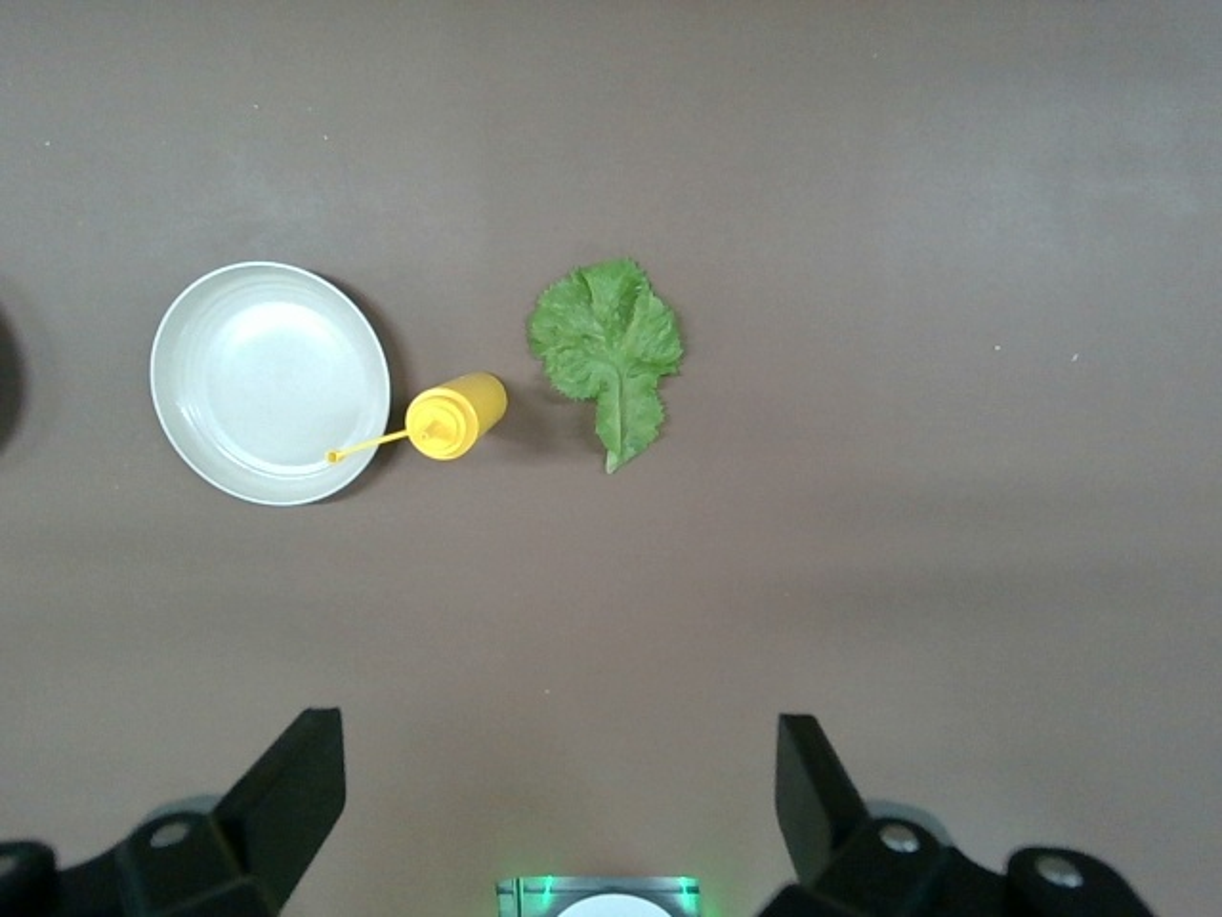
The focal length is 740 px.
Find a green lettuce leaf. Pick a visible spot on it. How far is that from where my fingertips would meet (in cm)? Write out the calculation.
Where the fingertips would meet: pixel (567, 731), depth ≈ 16.4 cm
Green lettuce leaf: pixel (600, 329), depth ≈ 59.4 cm
Forward = object depth − fingertip depth = 59.4 − 16.4 = 43.0 cm
Right of the fingertips ≈ -0.2 cm
Down from the fingertips ≈ -16.6 cm
Distance = √(forward² + right² + down²) = √(43.0² + (-0.2)² + (-16.6)²) = 46.1 cm
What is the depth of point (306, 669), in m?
0.677
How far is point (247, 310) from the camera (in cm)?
60.6
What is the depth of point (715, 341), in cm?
61.1
